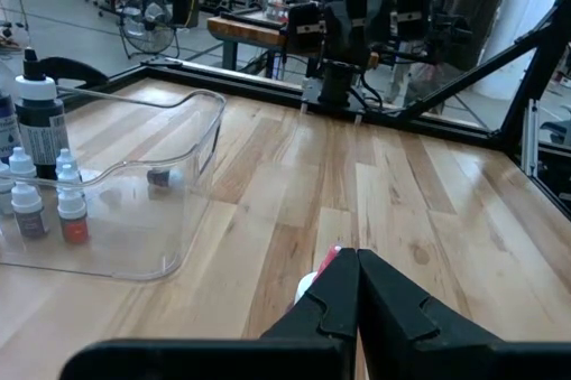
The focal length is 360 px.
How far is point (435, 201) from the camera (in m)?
0.494
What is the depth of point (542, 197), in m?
0.581
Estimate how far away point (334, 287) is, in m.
0.077
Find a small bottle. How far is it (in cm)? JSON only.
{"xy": [27, 203], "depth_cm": 26.4}
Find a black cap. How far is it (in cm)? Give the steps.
Pixel: (35, 74)
Opposite edges: (31, 48), (35, 80)
Size in the image = √((35 − 31)² + (80 − 48)²) = 32 px
Actual size ≈ 2.9 cm
Depth = focal length × actual size ÷ size in the image = 360 × 2.9 ÷ 32 = 32.6 cm
